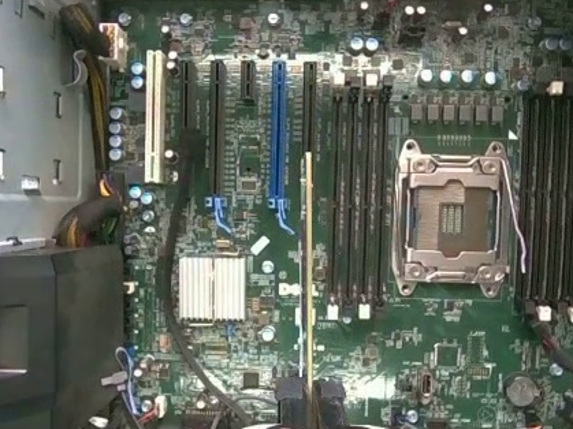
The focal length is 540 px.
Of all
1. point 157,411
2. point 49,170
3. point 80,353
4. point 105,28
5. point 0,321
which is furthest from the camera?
point 157,411

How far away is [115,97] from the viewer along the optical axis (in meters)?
0.365

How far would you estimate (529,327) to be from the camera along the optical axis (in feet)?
1.173

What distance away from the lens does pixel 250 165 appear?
1.190ft

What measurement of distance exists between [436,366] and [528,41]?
22.3 cm

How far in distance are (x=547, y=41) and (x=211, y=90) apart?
0.219 metres

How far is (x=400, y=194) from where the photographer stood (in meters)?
0.357

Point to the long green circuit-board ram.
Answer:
[308,242]

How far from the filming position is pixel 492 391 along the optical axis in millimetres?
360

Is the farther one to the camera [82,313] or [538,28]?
[538,28]

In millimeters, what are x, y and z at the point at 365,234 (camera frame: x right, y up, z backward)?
(52, -13, -358)

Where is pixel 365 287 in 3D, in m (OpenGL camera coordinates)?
(0.053, -0.049, -0.357)

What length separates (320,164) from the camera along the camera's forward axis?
14.19 inches

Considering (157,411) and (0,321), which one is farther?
(157,411)

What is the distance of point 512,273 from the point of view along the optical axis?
1.172 feet

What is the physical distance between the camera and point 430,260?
354 millimetres

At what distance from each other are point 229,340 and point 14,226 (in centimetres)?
16.2

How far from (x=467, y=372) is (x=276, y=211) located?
0.168 meters
